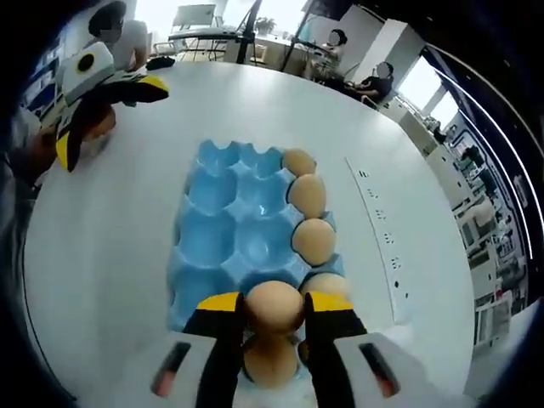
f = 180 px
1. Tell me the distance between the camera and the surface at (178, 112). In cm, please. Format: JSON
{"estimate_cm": 24.3}
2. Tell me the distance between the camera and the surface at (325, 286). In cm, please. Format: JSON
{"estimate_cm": 12.3}
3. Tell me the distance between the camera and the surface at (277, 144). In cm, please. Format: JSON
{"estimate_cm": 26.5}
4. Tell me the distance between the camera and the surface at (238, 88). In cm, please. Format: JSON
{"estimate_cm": 33.9}
